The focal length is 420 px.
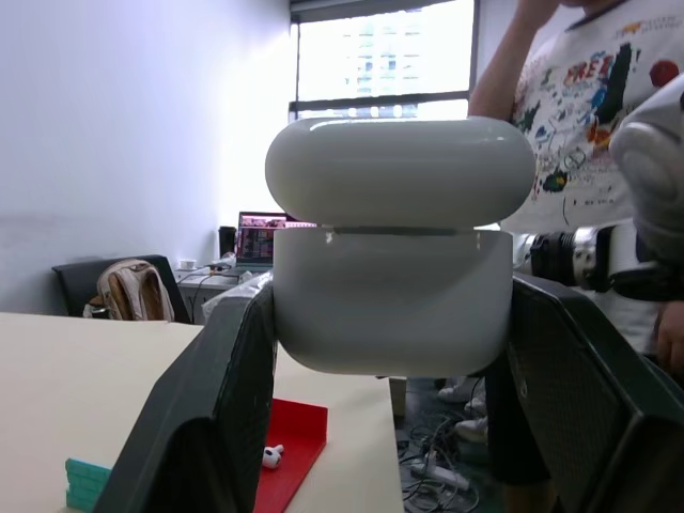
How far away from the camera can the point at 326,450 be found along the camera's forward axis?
401mm

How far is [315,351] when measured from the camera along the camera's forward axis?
0.297 feet

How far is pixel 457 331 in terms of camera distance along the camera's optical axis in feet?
0.282

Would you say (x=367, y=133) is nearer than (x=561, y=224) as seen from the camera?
Yes

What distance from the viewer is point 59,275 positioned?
1117mm

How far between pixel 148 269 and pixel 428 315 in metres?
1.261

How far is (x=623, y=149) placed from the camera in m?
0.250

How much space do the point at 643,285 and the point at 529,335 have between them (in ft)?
0.882

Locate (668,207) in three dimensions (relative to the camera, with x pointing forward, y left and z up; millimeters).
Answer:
(234, -184, 30)

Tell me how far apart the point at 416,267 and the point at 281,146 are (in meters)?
0.036

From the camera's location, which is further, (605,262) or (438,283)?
(605,262)

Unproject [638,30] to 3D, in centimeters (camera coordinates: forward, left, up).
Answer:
(63.0, -45.0, 34.9)

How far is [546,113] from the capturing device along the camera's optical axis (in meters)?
0.725

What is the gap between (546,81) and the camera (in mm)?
750

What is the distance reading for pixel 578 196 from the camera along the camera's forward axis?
0.640 metres

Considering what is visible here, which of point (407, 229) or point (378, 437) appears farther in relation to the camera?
point (378, 437)

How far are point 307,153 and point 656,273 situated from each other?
0.297 metres

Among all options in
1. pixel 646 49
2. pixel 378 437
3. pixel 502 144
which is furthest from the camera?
pixel 646 49

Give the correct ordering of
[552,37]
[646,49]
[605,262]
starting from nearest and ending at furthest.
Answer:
[605,262] → [646,49] → [552,37]

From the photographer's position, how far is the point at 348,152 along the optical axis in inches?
3.10

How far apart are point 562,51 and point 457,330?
84.0 centimetres

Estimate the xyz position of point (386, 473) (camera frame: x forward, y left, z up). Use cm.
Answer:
(37.0, -4.0, -18.9)
